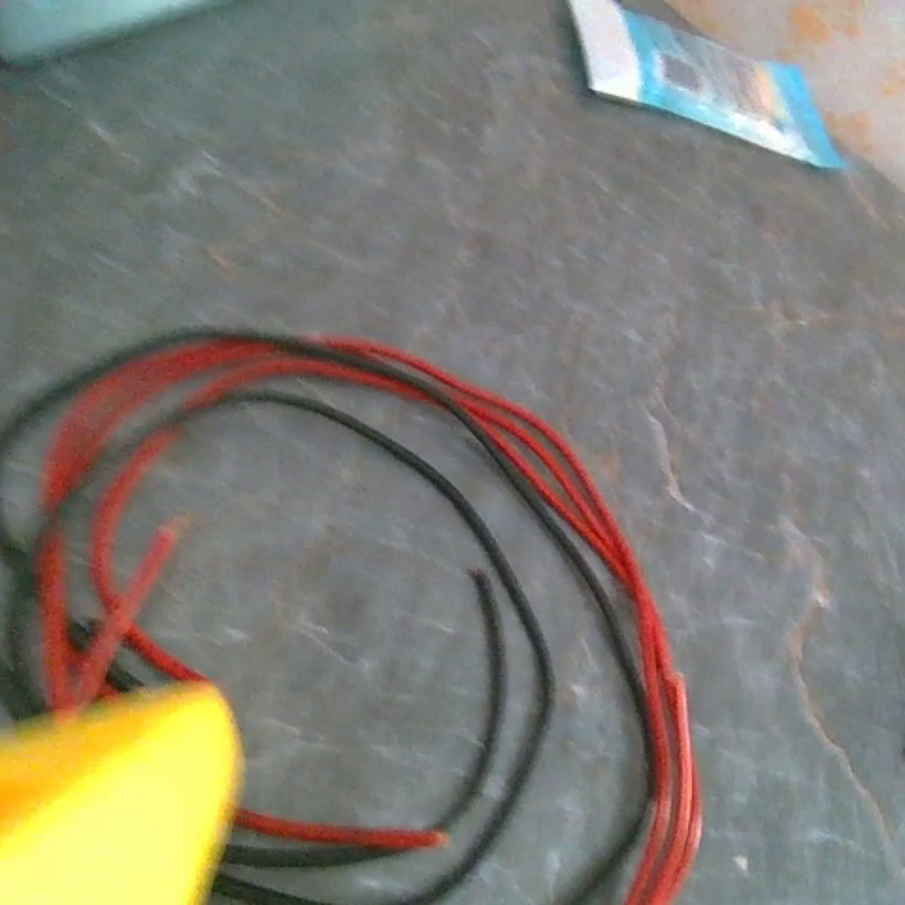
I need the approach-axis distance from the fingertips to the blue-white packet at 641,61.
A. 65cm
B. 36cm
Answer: B
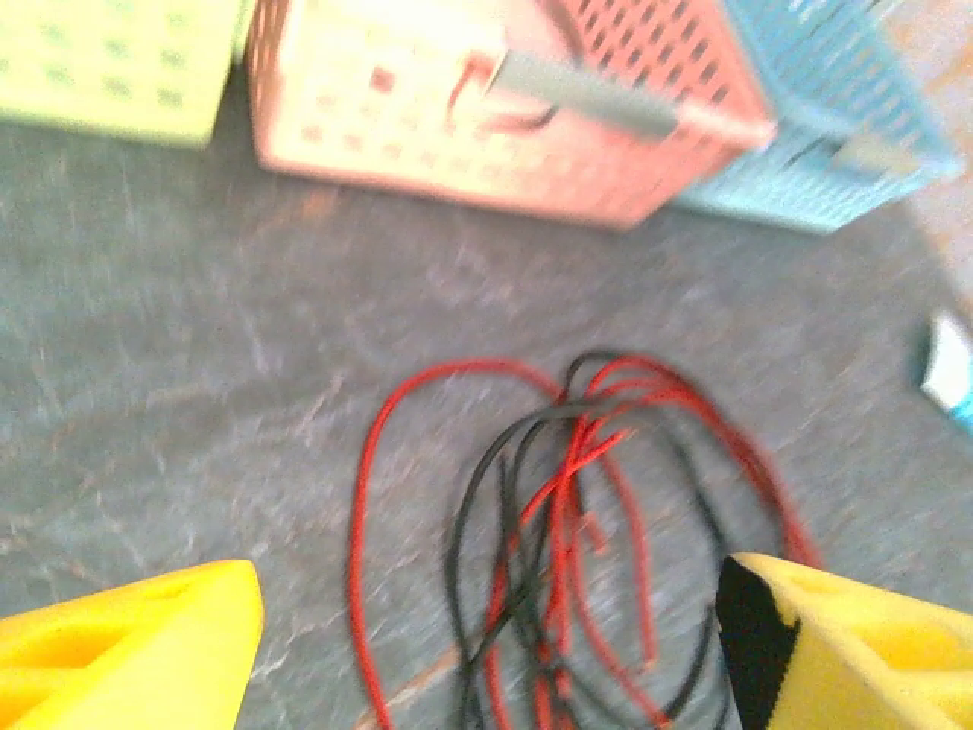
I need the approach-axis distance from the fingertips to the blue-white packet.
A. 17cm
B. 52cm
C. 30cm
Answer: C
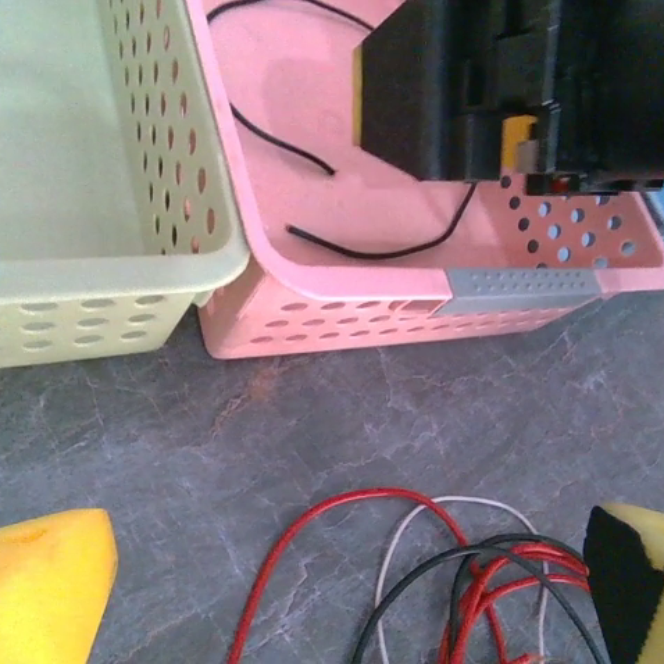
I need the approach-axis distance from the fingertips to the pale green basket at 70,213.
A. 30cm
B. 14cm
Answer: B
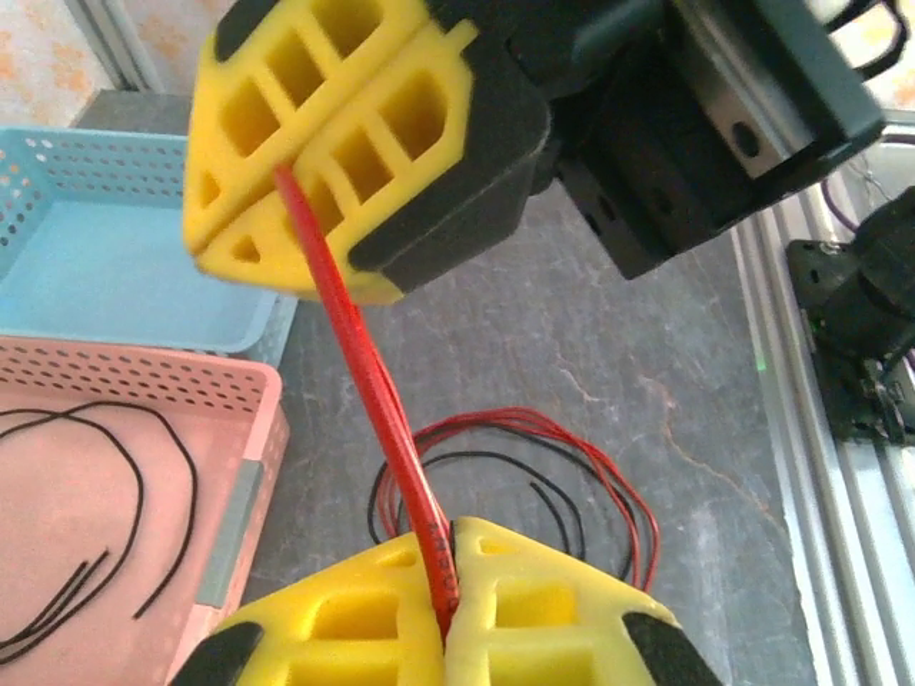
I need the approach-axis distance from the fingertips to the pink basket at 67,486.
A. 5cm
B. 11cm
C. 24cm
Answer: C
